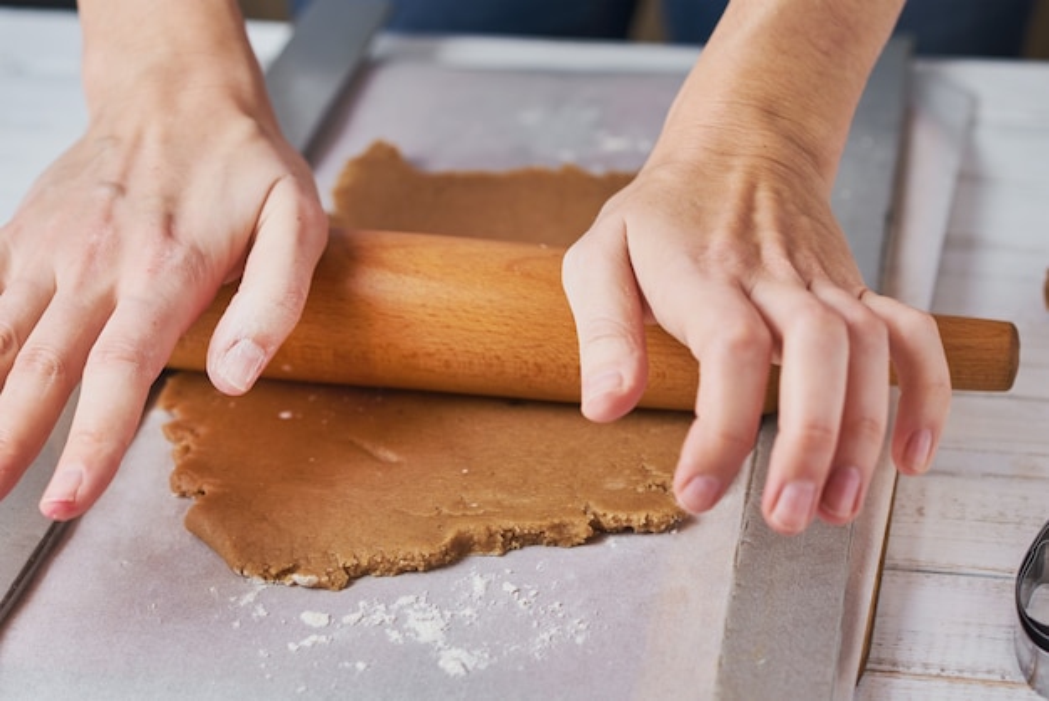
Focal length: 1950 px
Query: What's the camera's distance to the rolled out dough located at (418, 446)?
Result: Roughly 0.701 m.
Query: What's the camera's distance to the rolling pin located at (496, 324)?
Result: Roughly 0.702 m.
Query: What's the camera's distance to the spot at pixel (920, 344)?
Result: Roughly 0.607 m.
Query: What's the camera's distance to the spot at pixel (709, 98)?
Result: Roughly 0.709 m.
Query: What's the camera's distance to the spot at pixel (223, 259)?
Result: Roughly 0.694 m.
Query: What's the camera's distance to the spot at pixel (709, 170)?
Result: Roughly 0.675 m.
